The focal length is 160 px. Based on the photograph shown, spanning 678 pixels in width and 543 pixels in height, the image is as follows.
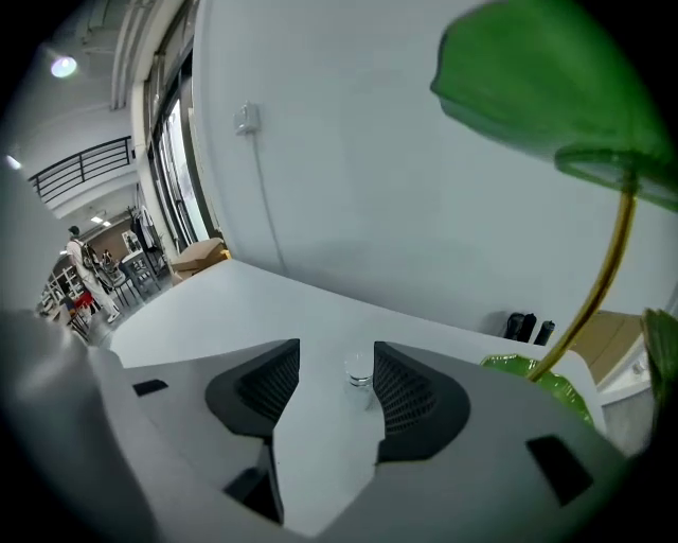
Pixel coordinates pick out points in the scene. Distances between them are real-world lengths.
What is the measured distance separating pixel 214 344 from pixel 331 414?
262 millimetres

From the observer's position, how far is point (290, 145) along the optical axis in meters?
0.36

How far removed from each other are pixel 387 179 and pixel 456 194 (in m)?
0.15

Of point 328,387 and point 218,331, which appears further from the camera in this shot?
point 218,331

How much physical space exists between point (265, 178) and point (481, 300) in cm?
71.8

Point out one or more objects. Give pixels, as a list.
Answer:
- small clear cylinder (360, 369)

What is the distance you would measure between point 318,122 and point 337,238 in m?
0.30

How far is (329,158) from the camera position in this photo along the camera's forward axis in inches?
13.40

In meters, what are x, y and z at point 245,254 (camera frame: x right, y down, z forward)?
(-0.427, -0.052, 0.709)

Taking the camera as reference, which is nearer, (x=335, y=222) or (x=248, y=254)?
(x=335, y=222)

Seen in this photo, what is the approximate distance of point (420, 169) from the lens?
27.0 centimetres

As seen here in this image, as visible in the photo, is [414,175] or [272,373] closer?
[272,373]

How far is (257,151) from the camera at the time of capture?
0.41 m

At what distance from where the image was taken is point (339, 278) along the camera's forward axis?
1.678ft

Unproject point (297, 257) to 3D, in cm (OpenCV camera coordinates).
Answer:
(-13.2, -2.8, 55.8)

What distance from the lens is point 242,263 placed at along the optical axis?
59.9cm

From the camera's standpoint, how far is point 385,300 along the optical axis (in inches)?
18.44

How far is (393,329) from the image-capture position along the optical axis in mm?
251
